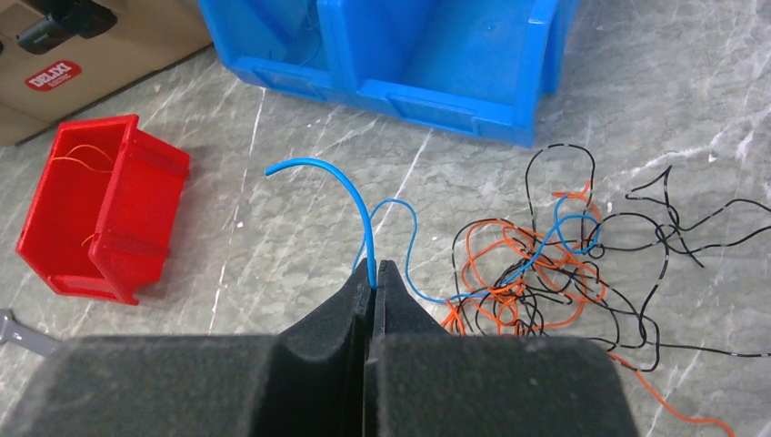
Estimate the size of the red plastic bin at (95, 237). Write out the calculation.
Actual size ≈ 19.7 cm
Edges: (76, 295), (138, 119)
Size in the image = √((138 − 76)² + (295 − 119)²) = 187 px
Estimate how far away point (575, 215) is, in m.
0.286
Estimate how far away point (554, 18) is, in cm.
23.9
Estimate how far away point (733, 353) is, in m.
0.234
